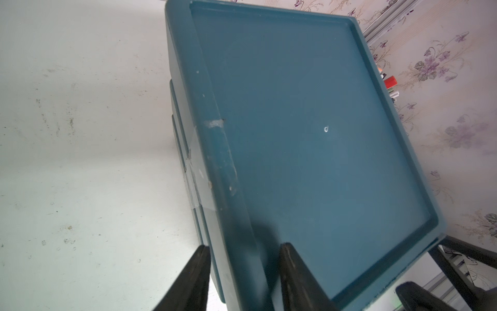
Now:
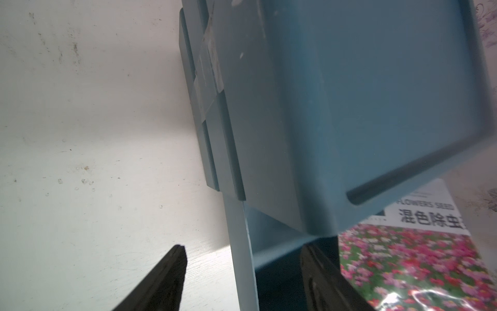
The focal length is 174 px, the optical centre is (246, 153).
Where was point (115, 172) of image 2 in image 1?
[96, 229]
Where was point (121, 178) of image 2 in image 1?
[101, 235]
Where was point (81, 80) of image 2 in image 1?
[73, 148]
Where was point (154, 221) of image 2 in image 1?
[132, 277]
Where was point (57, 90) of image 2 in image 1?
[51, 159]
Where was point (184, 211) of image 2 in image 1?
[162, 263]
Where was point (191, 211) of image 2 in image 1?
[169, 263]
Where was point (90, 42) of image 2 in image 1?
[84, 116]
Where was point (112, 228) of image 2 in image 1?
[89, 288]
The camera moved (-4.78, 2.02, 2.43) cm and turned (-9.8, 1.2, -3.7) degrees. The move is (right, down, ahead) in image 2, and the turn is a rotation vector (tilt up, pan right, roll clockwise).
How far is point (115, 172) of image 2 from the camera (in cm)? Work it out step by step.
Match in image 1: (96, 229)
Lens distortion: small
Without the rotation = (96, 229) rotated by (9.8, -1.2, 3.7) degrees = (94, 187)
Parallax in x = 94 - 115 = -21 px
Pixels from centre = 94 - 246 = -152 px
Depth = (focal length * move right - pixels from centre * move ahead) / parallax = (174 * (-4.78) - (-152) * 2.43) / (-21) = (-831.72 - (-369.36)) / (-21) = -462.36 / (-21) = 22.0 cm
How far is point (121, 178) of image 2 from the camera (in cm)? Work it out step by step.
Match in image 1: (101, 235)
Lens distortion: small, but non-square pixels can throw off triangulation
Depth ≈ 22.6 cm
